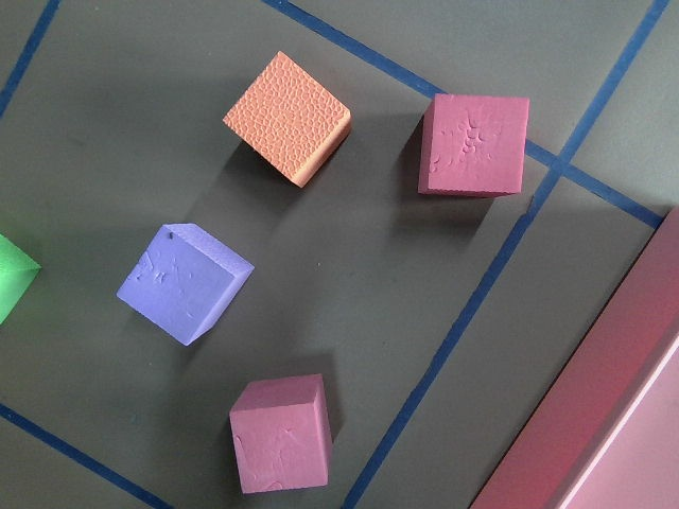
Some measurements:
Say the depth of point <404, 490>.
Options: 39.1 cm | 67.6 cm
39.1 cm
How far away from the viewer does point <453, 439> sit?
Options: 38.6 cm | 27.2 cm | 54.9 cm | 77.9 cm
38.6 cm
How far is point <317, 284> located from point <151, 341>?
Options: 14.2 cm | 4.2 cm | 7.7 cm
14.2 cm
what's the real distance point <421, 152> to point <97, 261>
Options: 12.6 cm | 26.9 cm | 57.1 cm | 121.5 cm
26.9 cm
how about point <151, 341>, is it farther than 24 cm from the camera
Options: Yes | No
Yes
